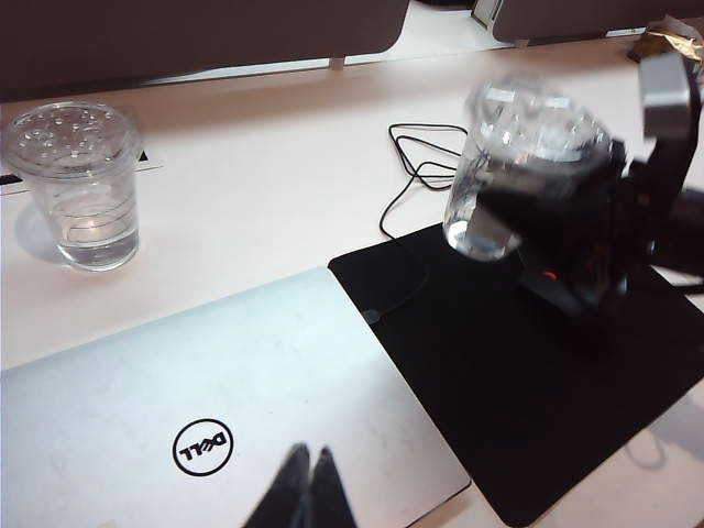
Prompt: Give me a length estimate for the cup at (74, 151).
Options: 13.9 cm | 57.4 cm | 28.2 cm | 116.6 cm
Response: 13.9 cm

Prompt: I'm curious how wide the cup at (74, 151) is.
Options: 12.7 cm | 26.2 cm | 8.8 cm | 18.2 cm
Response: 8.8 cm

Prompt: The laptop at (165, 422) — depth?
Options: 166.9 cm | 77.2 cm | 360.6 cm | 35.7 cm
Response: 35.7 cm

